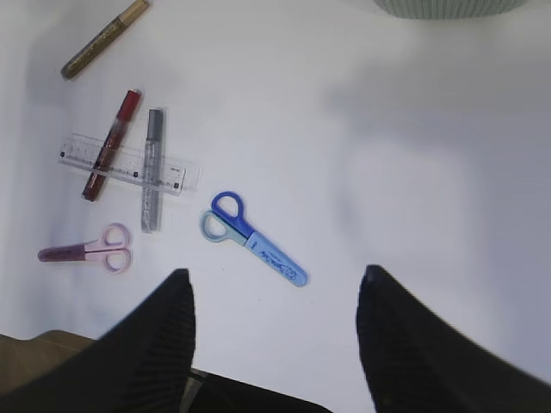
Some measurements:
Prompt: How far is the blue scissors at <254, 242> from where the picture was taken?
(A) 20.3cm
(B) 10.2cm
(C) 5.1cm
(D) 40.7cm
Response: (D) 40.7cm

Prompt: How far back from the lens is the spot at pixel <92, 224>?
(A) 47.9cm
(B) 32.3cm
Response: (A) 47.9cm

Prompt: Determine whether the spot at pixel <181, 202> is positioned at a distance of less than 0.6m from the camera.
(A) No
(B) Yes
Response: (B) Yes

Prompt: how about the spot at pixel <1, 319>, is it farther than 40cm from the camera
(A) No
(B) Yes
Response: (B) Yes

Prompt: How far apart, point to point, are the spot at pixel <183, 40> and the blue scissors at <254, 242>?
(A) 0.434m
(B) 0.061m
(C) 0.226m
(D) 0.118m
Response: (C) 0.226m

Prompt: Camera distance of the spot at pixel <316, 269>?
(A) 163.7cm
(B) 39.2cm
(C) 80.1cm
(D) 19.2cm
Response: (B) 39.2cm

